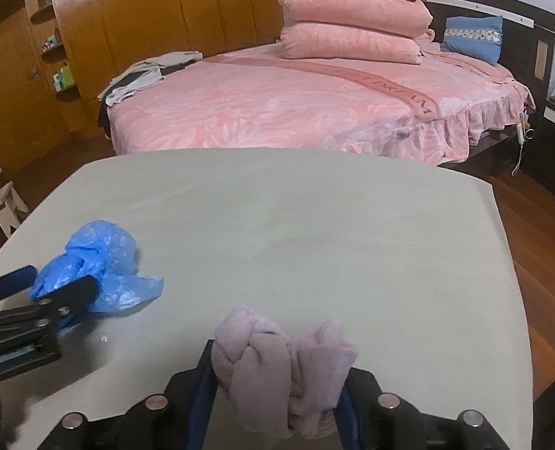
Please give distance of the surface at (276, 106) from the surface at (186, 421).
approx 63.5 centimeters
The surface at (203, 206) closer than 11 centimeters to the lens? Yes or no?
No.
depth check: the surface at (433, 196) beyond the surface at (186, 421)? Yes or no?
Yes.
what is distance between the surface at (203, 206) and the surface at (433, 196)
About 21.2 centimeters.
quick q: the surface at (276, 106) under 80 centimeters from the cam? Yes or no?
Yes.
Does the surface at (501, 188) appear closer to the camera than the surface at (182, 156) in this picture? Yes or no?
No.
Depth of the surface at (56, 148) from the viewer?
261.6 centimeters, roughly.
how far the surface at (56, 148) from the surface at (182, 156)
roughly 342.6 centimeters
